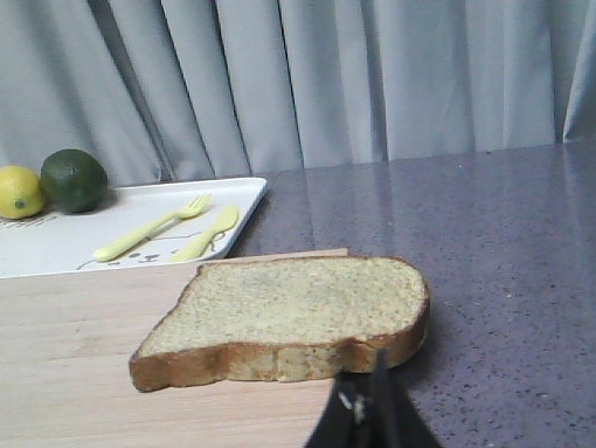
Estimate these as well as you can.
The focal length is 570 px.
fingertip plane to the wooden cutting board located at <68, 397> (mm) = 142
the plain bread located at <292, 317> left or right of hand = left
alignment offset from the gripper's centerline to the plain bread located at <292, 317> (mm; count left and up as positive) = (38, -58)
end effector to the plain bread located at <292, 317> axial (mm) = 170
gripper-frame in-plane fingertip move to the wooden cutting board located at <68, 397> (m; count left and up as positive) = (0.144, -0.087)
